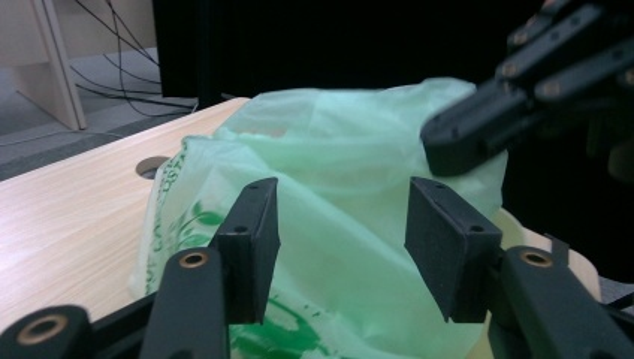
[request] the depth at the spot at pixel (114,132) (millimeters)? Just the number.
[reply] 1549
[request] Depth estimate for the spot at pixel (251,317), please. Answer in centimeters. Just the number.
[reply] 7.6
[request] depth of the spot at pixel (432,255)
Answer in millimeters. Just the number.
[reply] 90
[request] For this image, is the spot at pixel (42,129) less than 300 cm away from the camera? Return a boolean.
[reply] True
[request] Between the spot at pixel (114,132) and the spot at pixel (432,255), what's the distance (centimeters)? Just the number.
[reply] 178.8
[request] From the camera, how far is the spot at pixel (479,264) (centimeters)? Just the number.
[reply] 7.6
